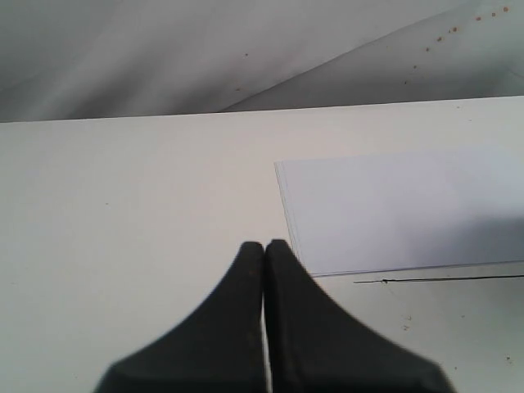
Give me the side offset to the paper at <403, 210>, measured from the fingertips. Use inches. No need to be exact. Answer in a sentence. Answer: The left/right gap between the gripper fingers and the paper at <403, 210> measures 6in right.
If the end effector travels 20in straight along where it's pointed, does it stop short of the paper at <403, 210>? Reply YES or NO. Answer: NO
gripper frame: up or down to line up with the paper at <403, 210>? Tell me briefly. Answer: Shift down.
